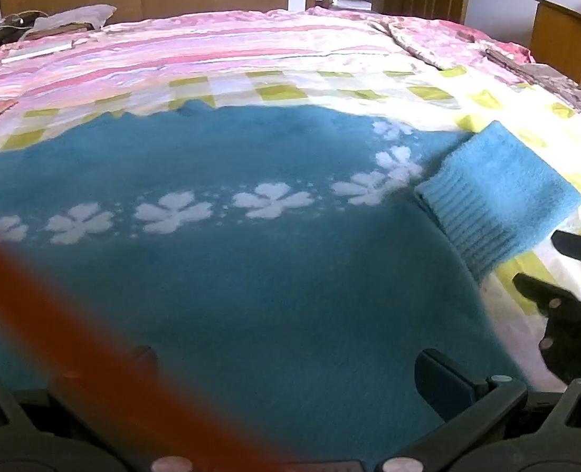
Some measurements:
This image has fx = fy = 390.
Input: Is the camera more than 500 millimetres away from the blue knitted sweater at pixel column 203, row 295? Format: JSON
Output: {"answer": false}
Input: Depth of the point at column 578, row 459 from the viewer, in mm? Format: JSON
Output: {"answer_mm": 49}
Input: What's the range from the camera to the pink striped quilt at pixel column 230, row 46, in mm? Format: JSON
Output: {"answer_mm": 687}
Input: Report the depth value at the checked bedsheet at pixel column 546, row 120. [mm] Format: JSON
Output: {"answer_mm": 504}
